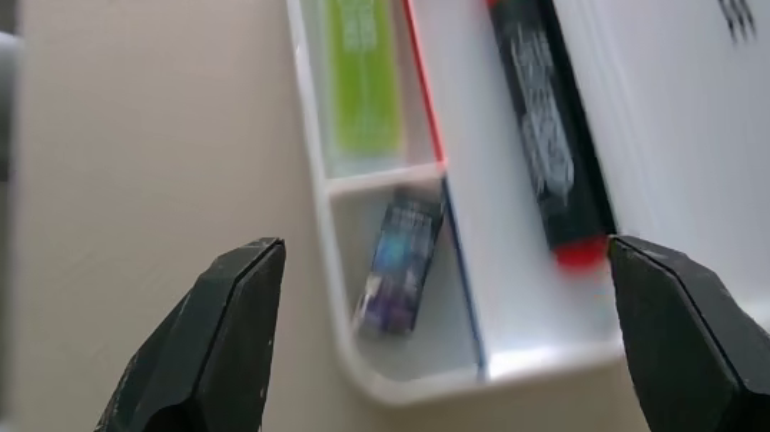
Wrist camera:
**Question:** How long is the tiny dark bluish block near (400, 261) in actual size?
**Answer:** It comes to about 4.3 cm.

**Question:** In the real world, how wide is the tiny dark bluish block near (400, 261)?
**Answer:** Roughly 1.7 cm.

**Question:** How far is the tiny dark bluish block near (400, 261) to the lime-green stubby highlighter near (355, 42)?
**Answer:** It's about 7.3 cm.

